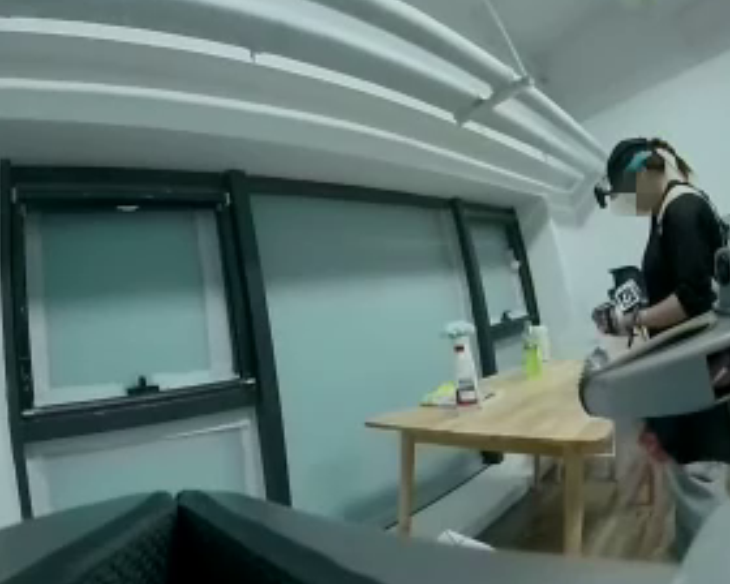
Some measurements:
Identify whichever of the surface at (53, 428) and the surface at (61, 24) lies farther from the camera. The surface at (53, 428).
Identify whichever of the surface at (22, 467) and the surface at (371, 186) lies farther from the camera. The surface at (371, 186).
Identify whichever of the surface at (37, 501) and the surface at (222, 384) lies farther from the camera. The surface at (222, 384).
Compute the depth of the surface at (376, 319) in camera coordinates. 205.9 centimetres.
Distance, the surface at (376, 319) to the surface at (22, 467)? 166.8 centimetres.
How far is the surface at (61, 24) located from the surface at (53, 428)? 124.5 centimetres.
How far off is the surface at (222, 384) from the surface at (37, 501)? 77.0 centimetres.
